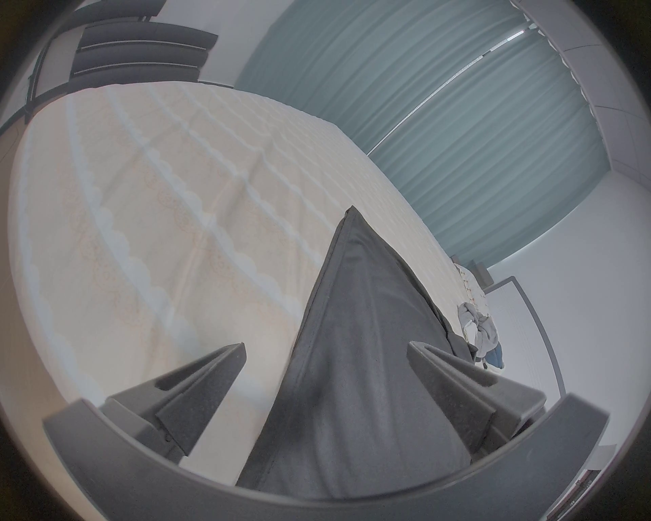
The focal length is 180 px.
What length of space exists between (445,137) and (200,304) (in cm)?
177.9

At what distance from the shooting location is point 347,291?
0.697ft

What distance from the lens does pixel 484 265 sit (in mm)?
1552

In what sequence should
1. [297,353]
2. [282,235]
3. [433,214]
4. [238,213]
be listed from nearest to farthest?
[297,353]
[238,213]
[282,235]
[433,214]

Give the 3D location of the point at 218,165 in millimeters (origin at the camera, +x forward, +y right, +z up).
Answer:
(177, -129, 116)

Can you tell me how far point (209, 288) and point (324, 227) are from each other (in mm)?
181

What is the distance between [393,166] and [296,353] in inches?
64.28

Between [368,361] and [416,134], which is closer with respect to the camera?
[368,361]

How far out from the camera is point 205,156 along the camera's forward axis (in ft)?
0.56

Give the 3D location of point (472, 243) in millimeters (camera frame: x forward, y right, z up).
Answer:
(1465, 1515, 178)

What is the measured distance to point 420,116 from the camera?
1.06 metres

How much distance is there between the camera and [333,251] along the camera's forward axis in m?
0.24

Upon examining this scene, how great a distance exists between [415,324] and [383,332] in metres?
0.11

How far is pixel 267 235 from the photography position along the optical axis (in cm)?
17.8

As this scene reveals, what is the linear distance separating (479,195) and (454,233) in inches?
16.76

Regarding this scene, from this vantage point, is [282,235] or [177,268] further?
[282,235]

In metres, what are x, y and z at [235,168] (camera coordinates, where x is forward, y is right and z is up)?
(0.193, -0.114, 0.117)

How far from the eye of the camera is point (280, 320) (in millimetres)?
143

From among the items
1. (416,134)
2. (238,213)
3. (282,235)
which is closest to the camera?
(238,213)

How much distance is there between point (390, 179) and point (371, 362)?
1.58 metres

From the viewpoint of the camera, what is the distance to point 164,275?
0.10 metres

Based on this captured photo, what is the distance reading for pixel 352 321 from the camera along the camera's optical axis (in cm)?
19.2

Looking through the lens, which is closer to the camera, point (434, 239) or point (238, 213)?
point (238, 213)
